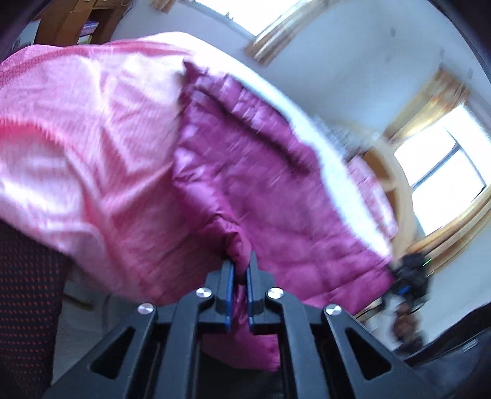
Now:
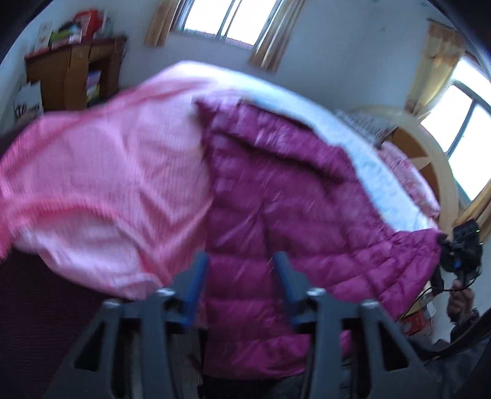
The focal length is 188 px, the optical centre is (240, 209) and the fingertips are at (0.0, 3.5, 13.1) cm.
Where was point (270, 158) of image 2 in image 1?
[243, 128]
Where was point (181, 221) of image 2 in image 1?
[139, 174]
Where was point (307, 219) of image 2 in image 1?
[270, 193]
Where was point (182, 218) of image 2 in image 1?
[141, 171]
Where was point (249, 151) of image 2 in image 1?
[224, 116]
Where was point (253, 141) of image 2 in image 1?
[231, 109]
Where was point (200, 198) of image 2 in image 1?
[165, 154]
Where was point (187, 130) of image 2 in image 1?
[169, 86]
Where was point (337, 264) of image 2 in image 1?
[296, 245]
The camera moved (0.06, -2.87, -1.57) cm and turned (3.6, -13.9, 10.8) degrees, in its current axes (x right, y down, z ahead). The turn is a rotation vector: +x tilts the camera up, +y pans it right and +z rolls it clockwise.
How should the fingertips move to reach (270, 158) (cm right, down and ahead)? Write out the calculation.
In image 1: (243, 128)
Lens distortion: too large to triangulate
Estimated depth ≈ 27.4 cm
Right of the camera ≈ 4.6 cm
Down from the camera ≈ -7.7 cm
From the fingertips = (right, down, depth) - fingertips = (4.6, -7.7, 27.4) - (0.0, 3.5, 13.1) = (4.6, -11.2, 14.3) cm
Between the fingers? no
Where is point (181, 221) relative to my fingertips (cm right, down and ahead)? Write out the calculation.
In image 1: (139, 174)
Lens distortion: too large to triangulate
Estimated depth ≈ 16.3 cm
Right of the camera = (x - centre x) × depth / focal length = (181 - 240) × 16.3 / 188 = -5.1 cm
Down from the camera = (y - centre y) × depth / focal length = (221 - 209) × 16.3 / 188 = 1.0 cm
From the fingertips = (right, down, depth) - fingertips = (-5.1, 1.0, 16.3) - (0.0, 3.5, 13.1) = (-5.1, -2.5, 3.2) cm
Between the fingers? no
